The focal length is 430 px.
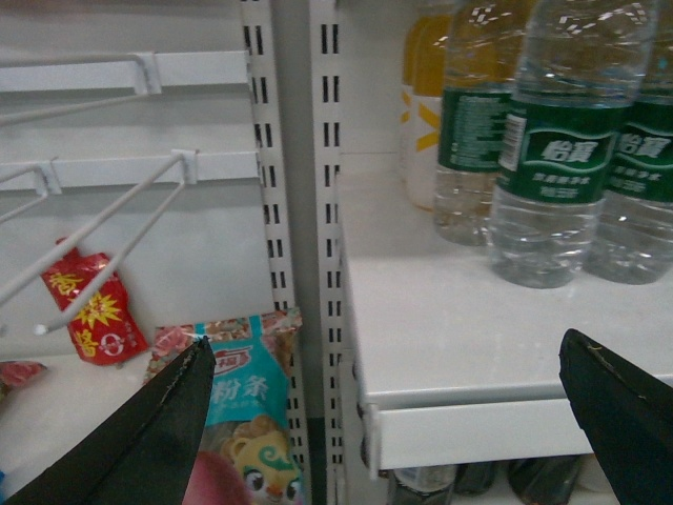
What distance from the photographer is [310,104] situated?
49.6cm

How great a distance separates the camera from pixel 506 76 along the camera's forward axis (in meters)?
0.27

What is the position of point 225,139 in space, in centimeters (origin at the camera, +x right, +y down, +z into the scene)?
(-13.5, -13.9, 47.0)

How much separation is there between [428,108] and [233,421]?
0.35 metres

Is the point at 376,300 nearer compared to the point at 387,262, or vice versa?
the point at 376,300

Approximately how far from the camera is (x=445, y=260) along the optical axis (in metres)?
0.32

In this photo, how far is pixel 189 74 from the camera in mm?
407

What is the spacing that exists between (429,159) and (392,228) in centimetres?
6.9

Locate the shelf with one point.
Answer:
(442, 317)

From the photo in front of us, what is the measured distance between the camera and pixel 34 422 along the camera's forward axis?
19.19 inches

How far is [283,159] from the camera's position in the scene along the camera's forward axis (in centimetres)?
50.5

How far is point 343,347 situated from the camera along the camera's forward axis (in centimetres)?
64.7

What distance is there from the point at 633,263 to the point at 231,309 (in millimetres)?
474

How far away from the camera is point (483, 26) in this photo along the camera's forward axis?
0.880ft

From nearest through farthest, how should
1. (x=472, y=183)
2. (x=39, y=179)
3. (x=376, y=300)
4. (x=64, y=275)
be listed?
(x=376, y=300)
(x=472, y=183)
(x=39, y=179)
(x=64, y=275)

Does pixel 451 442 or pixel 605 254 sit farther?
pixel 605 254

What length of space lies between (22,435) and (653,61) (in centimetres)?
66.1

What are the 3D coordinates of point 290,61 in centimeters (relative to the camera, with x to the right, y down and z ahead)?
(-6.3, -22.7, 47.0)
